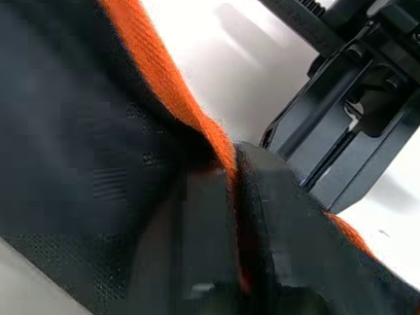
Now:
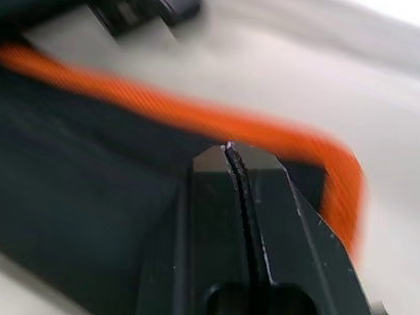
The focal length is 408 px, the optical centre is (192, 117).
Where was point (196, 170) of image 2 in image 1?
on the gripper
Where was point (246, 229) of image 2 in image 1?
on the gripper
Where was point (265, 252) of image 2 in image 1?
on the gripper
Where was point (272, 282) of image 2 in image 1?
on the gripper
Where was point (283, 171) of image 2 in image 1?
on the gripper
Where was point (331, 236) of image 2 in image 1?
on the gripper
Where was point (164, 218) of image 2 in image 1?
on the gripper
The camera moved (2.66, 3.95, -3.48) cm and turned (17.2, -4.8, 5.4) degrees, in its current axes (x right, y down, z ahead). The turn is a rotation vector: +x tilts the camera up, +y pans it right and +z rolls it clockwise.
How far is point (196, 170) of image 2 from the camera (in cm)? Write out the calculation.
Match in image 1: it moves with the camera, so can't triangulate
Depth by eye ≈ 7.6 cm
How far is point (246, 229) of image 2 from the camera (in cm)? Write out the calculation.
Match in image 1: it moves with the camera, so can't triangulate
Depth by eye ≈ 6.4 cm
